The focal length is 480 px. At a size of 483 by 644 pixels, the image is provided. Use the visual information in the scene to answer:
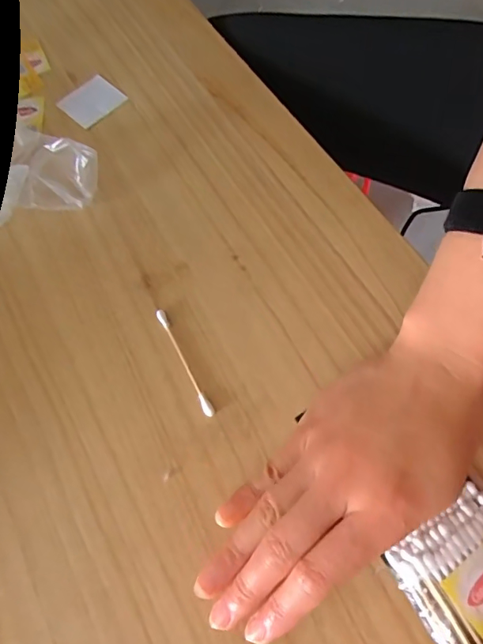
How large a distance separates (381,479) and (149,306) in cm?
16.6

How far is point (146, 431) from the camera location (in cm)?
26.9

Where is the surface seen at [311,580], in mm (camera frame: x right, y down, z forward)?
(30, 109, 204)

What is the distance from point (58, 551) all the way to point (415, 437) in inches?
7.31

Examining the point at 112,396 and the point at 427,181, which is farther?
the point at 427,181

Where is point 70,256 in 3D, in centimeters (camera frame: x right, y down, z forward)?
(-11.2, -4.3, 31.8)

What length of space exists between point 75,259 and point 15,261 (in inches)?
1.58

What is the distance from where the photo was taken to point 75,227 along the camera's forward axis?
1.071 feet

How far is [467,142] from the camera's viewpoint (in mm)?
358

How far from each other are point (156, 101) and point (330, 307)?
21.2 centimetres

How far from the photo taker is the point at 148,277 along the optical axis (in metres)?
0.31

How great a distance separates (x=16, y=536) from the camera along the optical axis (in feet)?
0.82

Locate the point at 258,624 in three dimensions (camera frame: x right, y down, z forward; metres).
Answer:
(0.008, 0.137, 0.219)

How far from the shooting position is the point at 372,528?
20.5cm

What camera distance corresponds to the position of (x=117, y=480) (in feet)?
0.85

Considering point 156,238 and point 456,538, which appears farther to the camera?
point 156,238

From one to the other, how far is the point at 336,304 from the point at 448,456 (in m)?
0.11

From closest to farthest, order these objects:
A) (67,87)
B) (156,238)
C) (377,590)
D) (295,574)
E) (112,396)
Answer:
(295,574) < (377,590) < (112,396) < (156,238) < (67,87)

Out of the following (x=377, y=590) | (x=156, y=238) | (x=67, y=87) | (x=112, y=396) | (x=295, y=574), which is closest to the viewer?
(x=295, y=574)

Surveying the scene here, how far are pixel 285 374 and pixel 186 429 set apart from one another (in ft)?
0.21

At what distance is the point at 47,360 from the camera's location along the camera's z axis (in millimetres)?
289

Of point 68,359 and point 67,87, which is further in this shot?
point 67,87

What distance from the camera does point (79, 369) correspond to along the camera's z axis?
11.27 inches
